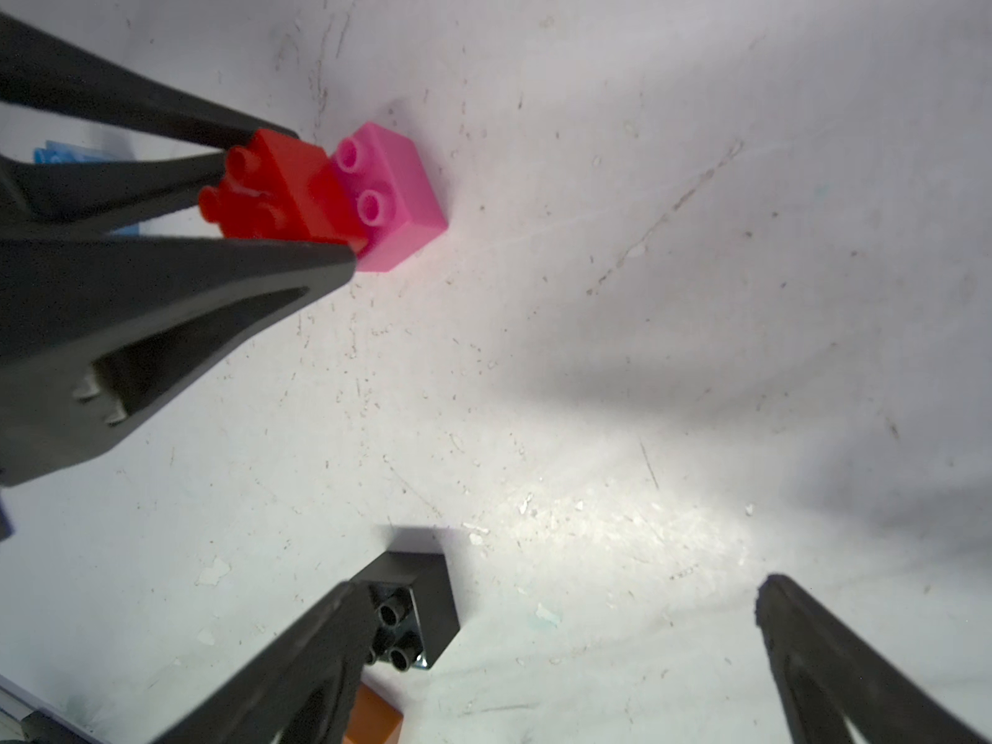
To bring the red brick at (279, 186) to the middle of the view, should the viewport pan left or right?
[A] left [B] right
[A] left
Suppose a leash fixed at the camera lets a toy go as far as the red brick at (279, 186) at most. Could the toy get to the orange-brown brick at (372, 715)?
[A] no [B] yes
[A] no
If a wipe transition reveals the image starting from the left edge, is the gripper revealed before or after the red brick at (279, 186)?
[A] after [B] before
[A] after
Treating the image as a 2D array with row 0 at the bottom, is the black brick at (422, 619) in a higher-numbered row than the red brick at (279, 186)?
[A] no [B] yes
[A] no
